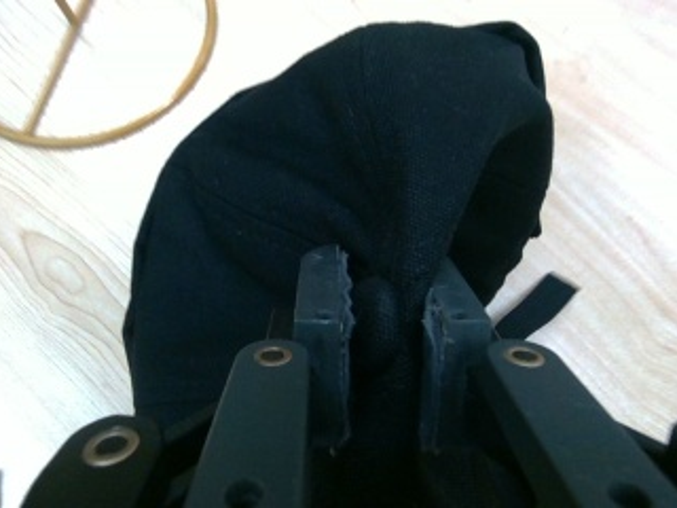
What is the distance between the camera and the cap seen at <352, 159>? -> I'd say 10.9 centimetres.
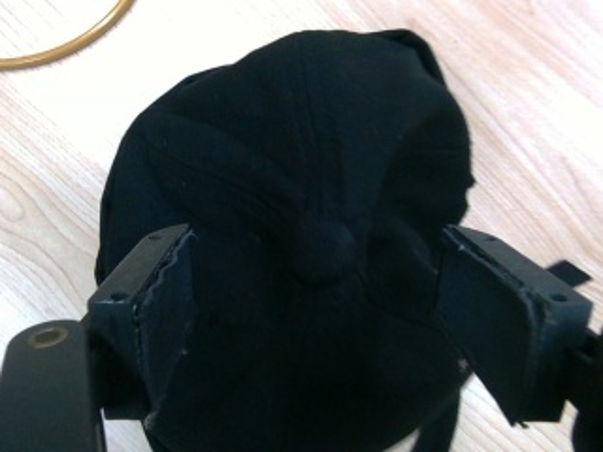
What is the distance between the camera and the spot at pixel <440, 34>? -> I'd say 23.8 centimetres.
